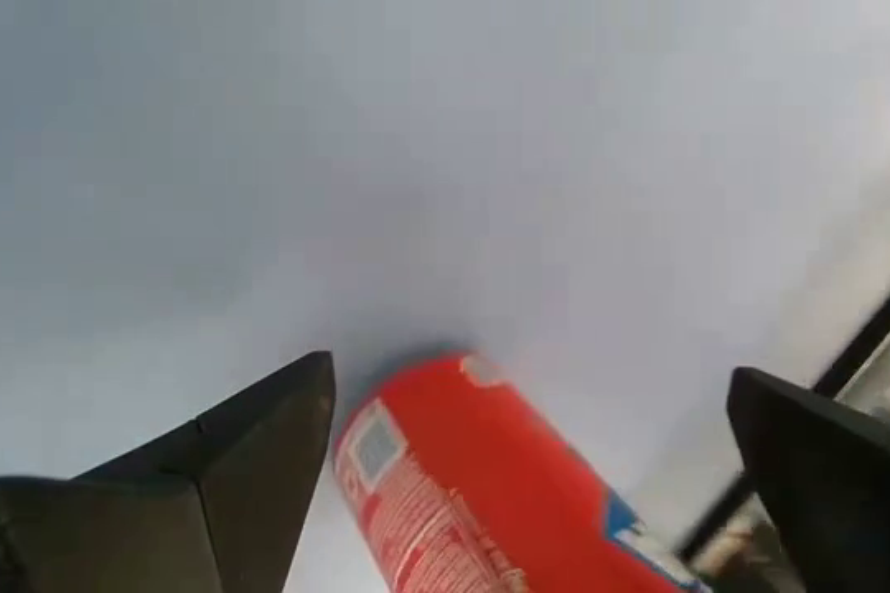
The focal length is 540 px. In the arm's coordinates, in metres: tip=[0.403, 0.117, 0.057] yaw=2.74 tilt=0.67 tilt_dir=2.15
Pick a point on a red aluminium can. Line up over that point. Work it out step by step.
Red aluminium can: at (491, 516)
Spot straight below the gripper: (428, 263)
Error right in the picture: about -0.015 m, after correcting for the viewing angle (in raw pixels, the point is right of the landing spot)
Error up in the picture: about -0.030 m
Picture right, in the arm's axes = (cos(yaw), sin(yaw)) = (cos(2.74), sin(2.74)) = (-0.920, 0.391)
Picture up, in the arm's axes = (-sin(yaw), cos(yaw)) = (-0.391, -0.920)
Move = error right * picture right + error up * picture up = -0.015 * (-0.920, 0.391) + (-0.030) * (-0.391, -0.920) = (0.026, 0.022) m
Target = tip + move = (0.403, 0.117) + (0.026, 0.022) = (0.429, 0.139) m
Distance to move = sqrt(0.026^2 + 0.022^2) = 0.034 m
Lined up already (within 0.02 m)? 0.034 >= 0.02, so no
